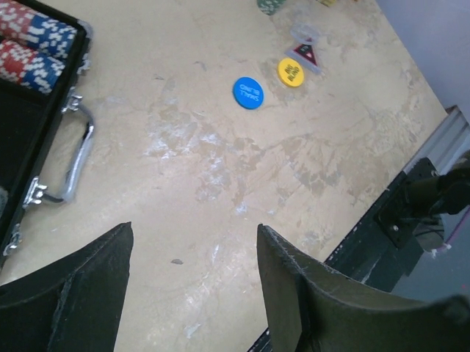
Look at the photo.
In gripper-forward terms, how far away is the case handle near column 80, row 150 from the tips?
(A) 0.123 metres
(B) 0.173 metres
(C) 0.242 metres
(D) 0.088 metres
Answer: (B) 0.173 metres
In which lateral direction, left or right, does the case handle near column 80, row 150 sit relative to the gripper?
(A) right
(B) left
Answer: (B) left
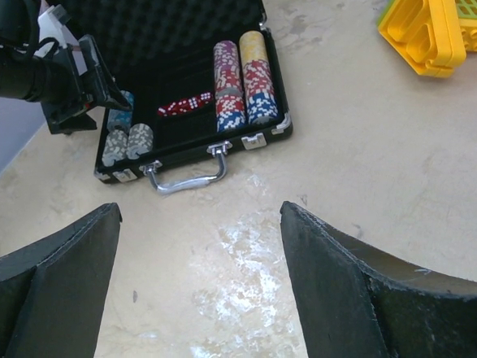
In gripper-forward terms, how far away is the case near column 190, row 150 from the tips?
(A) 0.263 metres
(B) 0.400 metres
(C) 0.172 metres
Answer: (A) 0.263 metres
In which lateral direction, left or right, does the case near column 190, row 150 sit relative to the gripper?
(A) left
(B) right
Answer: (A) left
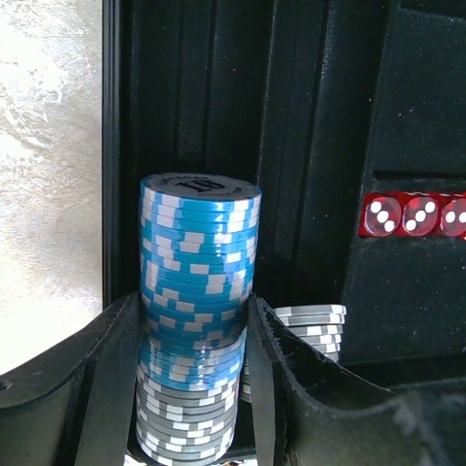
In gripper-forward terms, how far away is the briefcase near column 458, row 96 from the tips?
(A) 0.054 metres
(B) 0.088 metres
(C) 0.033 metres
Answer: (B) 0.088 metres
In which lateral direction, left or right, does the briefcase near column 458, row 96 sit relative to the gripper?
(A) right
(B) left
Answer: (A) right
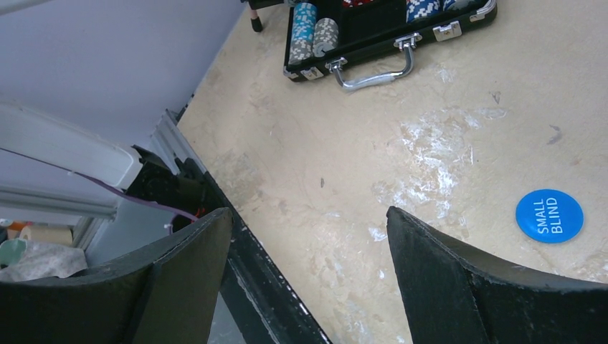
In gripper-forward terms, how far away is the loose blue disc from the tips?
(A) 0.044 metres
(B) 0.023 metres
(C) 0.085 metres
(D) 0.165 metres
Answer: (C) 0.085 metres
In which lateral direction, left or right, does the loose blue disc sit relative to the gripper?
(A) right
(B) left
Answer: (A) right
